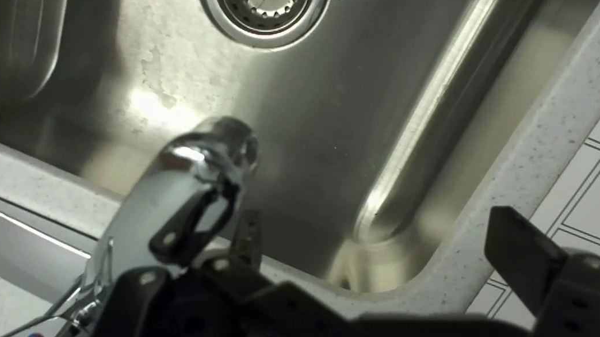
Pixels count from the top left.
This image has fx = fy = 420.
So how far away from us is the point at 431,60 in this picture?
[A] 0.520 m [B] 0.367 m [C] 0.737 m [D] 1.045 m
[B]
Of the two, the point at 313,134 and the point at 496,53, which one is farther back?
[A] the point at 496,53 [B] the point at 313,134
[B]
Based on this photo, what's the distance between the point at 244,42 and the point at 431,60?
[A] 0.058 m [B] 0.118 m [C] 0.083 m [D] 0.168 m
[D]
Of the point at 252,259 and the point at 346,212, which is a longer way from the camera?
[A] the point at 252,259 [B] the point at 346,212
[B]
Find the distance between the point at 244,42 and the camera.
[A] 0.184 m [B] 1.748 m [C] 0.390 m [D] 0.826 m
[C]
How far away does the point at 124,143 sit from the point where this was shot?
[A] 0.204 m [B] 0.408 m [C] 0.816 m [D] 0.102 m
[B]
